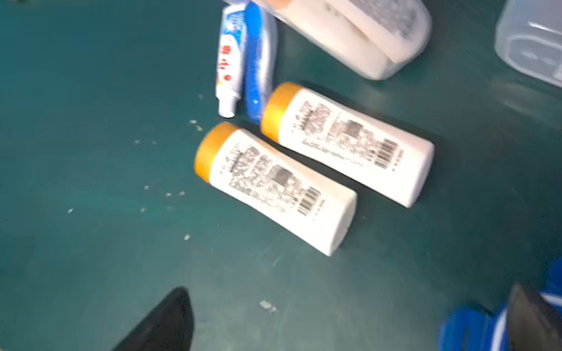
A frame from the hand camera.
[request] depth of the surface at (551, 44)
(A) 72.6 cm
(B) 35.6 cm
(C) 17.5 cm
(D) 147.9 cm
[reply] (C) 17.5 cm
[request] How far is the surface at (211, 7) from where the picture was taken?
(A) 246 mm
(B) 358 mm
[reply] (B) 358 mm
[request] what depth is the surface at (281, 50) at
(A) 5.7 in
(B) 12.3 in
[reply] (B) 12.3 in
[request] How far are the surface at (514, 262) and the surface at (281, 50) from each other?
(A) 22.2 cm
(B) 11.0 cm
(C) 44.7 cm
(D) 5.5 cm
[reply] (A) 22.2 cm
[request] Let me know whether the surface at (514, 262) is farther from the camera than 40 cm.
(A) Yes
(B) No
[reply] (B) No
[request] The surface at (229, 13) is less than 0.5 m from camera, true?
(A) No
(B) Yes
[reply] (B) Yes
